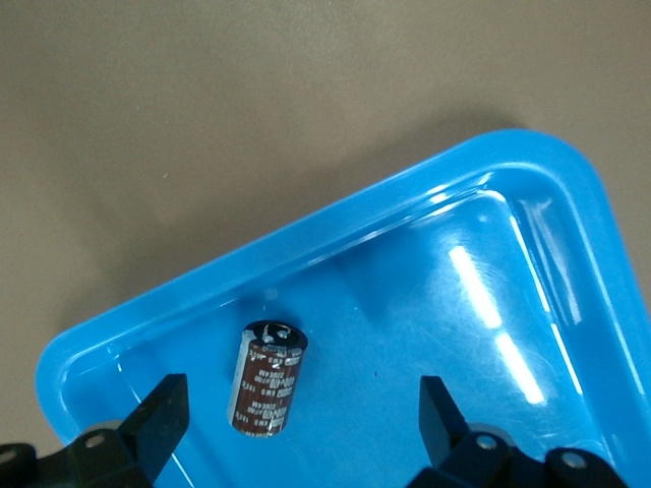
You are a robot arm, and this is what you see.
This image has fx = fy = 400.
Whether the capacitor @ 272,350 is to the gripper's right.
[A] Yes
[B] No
[B] No

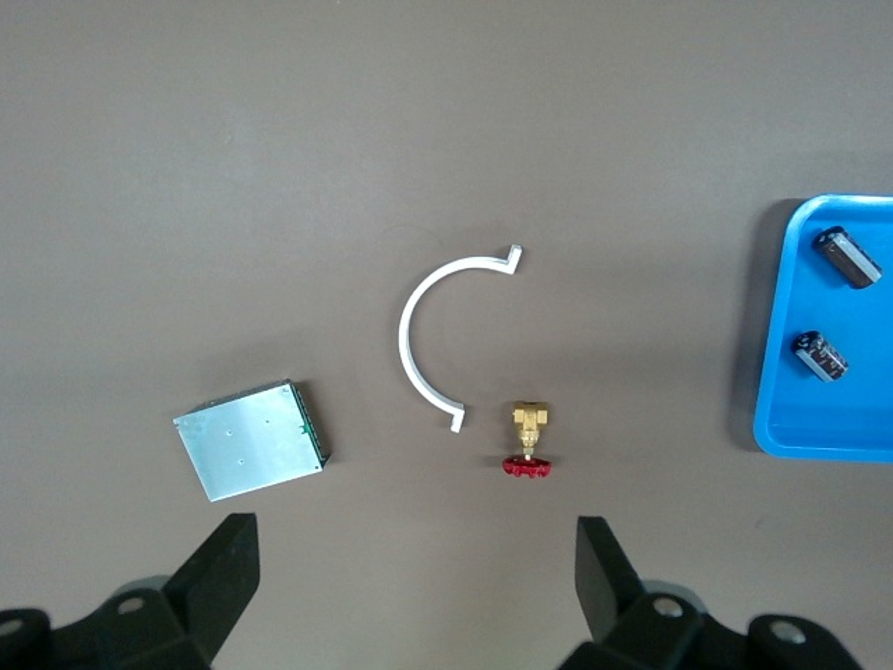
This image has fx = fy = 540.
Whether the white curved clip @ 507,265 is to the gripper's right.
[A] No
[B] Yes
[B] Yes

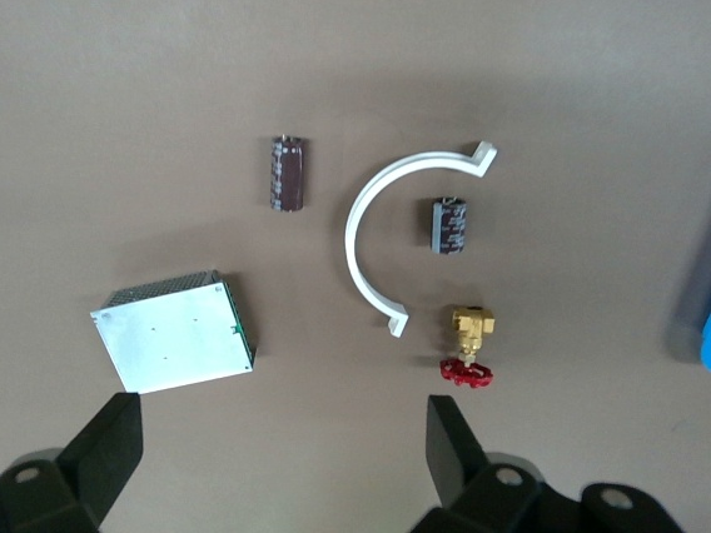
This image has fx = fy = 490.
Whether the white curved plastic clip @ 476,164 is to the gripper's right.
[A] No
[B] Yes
[B] Yes

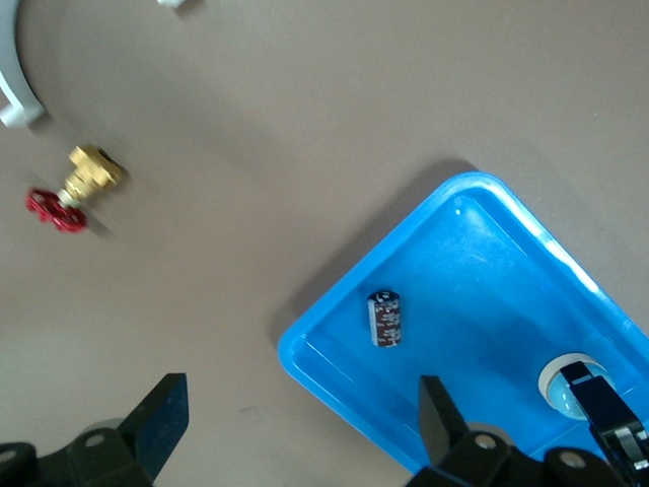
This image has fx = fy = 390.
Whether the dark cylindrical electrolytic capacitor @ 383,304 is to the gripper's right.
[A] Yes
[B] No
[A] Yes

